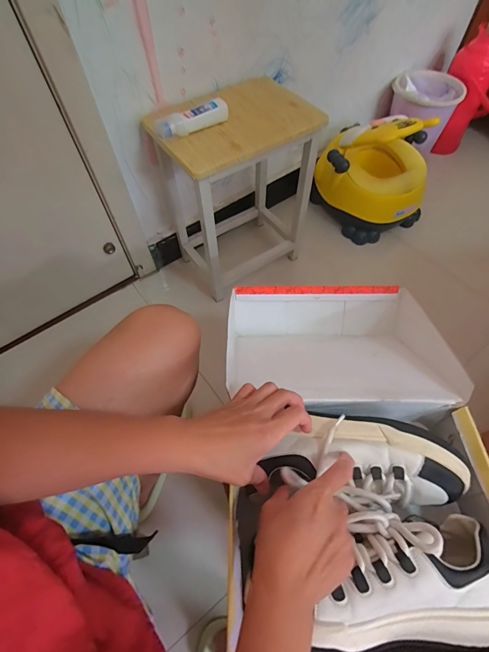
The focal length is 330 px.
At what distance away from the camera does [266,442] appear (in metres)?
0.325

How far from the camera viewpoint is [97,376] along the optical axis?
41.4 centimetres

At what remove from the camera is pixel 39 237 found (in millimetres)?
743

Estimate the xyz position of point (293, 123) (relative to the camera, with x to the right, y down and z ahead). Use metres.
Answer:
(0.099, -0.407, 0.672)

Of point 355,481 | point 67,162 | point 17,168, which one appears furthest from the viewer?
point 67,162

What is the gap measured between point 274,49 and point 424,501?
0.964m

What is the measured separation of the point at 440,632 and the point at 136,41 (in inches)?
37.05

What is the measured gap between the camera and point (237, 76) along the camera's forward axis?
78.9 cm

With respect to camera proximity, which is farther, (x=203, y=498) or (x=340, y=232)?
(x=340, y=232)

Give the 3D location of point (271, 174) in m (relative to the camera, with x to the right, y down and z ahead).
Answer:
(0.089, -0.502, 1.106)

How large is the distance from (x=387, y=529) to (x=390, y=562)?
0.027m

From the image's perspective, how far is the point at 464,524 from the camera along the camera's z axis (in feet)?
1.161

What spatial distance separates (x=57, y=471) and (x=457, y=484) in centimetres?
39.7

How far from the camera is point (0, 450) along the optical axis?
26.9 centimetres

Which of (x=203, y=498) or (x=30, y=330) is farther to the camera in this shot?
(x=30, y=330)

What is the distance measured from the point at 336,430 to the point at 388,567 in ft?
0.419

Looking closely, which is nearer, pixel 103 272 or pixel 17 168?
pixel 17 168

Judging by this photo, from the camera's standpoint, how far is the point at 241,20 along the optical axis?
0.700 meters

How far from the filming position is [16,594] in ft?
0.725

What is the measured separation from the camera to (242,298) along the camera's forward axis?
1.933 feet

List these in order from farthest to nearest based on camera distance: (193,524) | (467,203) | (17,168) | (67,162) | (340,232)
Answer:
1. (467,203)
2. (340,232)
3. (193,524)
4. (67,162)
5. (17,168)

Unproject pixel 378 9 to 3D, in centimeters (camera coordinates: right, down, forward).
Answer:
(37.0, -87.3, 92.2)

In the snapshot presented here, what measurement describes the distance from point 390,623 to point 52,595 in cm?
28.5
